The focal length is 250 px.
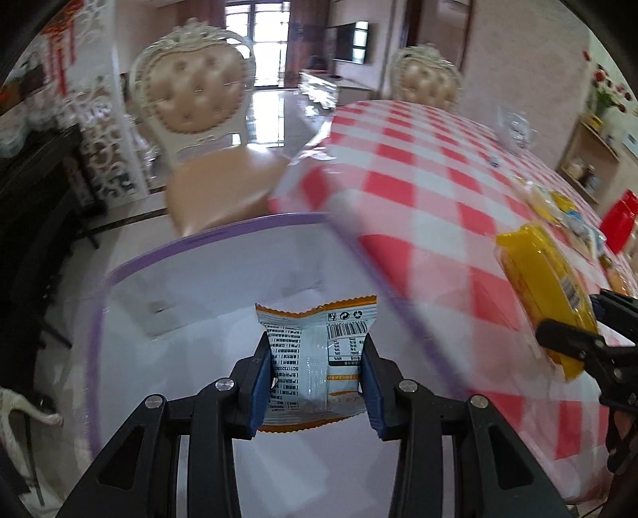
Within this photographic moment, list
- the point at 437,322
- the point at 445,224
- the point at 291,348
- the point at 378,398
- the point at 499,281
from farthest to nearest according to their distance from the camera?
the point at 445,224
the point at 499,281
the point at 437,322
the point at 291,348
the point at 378,398

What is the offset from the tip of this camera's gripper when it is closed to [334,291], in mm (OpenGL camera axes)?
(22, 16, -149)

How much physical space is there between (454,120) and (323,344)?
35.87 inches

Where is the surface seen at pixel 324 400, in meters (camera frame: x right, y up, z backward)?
(0.004, -0.053, -0.095)

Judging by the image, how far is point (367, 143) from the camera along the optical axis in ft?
1.06

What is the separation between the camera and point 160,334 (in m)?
0.25

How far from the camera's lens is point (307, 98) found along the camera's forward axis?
3.22 metres

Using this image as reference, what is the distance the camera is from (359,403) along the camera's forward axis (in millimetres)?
95

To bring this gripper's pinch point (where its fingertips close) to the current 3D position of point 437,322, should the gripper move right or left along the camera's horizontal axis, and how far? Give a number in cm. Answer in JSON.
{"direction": "right", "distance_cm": 8.5}

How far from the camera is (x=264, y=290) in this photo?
28.7cm

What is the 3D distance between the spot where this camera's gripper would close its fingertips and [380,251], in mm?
99

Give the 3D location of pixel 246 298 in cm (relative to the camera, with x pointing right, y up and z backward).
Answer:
(-8.1, -2.8, -28.3)

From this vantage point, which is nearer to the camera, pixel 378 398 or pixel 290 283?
pixel 378 398

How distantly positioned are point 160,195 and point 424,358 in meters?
1.82

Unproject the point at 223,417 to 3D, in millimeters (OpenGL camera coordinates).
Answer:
(-28, -43, -62)

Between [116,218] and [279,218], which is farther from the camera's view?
[116,218]

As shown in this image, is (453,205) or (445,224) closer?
(445,224)

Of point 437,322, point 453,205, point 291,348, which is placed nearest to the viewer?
point 291,348

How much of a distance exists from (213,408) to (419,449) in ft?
0.20

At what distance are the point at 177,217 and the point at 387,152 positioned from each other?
636 mm

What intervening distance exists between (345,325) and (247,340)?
0.614ft

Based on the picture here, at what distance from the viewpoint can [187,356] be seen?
0.796ft

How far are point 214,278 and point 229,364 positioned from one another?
0.313ft

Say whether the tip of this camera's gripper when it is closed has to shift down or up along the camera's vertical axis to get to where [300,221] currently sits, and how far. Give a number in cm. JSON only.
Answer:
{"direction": "up", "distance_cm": 8.8}

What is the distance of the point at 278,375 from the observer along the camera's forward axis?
0.317 feet

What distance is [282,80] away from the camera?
357.9 cm

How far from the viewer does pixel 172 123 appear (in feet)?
2.20
